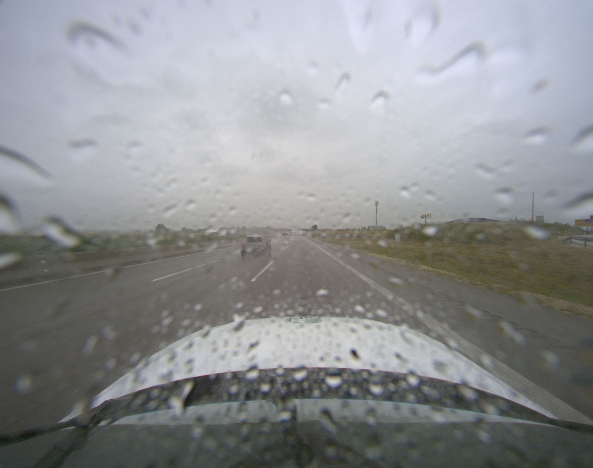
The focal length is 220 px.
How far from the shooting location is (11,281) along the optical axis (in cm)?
760

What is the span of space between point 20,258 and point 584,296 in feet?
60.8

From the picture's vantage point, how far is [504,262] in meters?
10.7

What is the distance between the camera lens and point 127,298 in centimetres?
524

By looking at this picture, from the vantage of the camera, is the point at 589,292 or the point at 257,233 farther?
the point at 257,233

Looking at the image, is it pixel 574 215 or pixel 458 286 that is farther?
pixel 574 215

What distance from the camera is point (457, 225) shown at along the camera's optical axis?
37275 millimetres

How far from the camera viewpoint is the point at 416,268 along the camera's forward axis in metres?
9.48

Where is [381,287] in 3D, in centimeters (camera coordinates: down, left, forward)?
(150, -224, 618)

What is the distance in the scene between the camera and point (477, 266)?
437 inches

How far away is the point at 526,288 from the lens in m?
6.62

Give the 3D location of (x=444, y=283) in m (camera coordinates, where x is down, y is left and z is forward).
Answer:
(1.49, -4.25, 6.56)

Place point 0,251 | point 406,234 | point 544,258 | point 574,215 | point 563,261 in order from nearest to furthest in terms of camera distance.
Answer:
point 0,251
point 563,261
point 544,258
point 406,234
point 574,215

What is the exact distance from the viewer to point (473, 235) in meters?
25.1

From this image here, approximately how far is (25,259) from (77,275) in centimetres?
166

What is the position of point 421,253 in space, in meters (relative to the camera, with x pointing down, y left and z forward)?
(1.62, -9.33, 17.20)

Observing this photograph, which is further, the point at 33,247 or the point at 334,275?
the point at 33,247

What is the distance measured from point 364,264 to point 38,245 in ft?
45.7

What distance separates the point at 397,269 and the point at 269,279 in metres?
5.23

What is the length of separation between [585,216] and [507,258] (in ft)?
250

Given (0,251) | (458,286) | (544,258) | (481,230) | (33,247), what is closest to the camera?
(458,286)

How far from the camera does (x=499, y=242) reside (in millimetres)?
21874

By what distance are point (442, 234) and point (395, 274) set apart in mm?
34364
